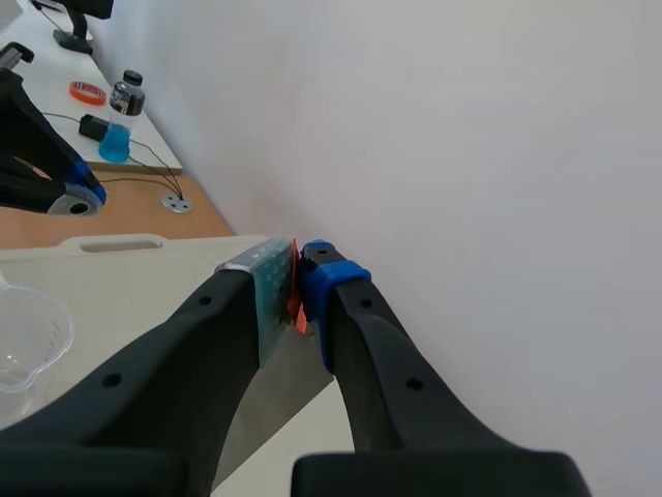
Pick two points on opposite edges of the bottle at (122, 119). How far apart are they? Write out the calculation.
Physical size ≈ 22.6 cm
Edge pixels: (112, 162), (134, 71)
Apparent size = √((134 − 112)² + (162 − 71)²) = 94 px
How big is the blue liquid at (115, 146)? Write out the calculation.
Physical size ≈ 8.6 cm
Edge pixels: (111, 160), (122, 127)
Apparent size = √((122 − 111)² + (160 − 127)²) = 35 px
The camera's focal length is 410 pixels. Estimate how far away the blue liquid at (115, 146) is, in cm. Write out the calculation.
Distance = focal length × physical size / apparent size = 410 × 8.6 / 35 = 100.7 cm
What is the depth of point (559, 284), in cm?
55.6
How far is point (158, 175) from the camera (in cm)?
104.8
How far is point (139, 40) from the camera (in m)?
1.27
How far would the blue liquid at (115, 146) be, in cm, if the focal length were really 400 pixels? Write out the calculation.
Distance = focal length × physical size / apparent size = 400 × 8.6 / 35 = 98.3 cm
